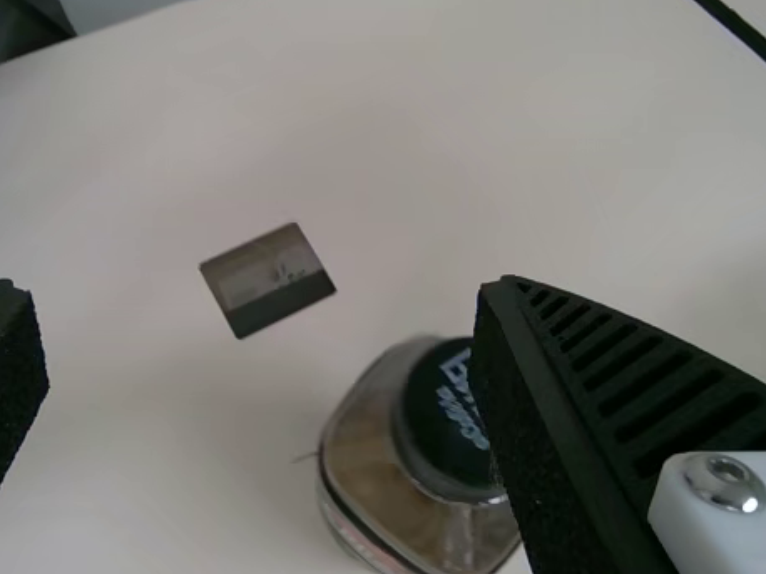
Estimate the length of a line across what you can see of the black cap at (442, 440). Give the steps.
True span ≈ 3.5 cm
Endpoints: (424, 355), (456, 501)
Apparent span = √((456 − 424)² + (501 − 355)²) = 149 px
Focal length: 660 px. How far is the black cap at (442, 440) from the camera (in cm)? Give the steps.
Distance from the camera = focal length × true span ÷ apparent span = 660 × 3.5 ÷ 149 = 15.5 cm
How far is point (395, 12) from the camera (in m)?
0.465
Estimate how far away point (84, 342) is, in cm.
34.2
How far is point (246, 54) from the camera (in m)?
0.443
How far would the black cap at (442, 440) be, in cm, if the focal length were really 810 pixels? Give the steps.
Distance from the camera = focal length × true span ÷ apparent span = 810 × 3.5 ÷ 149 = 19.0 cm
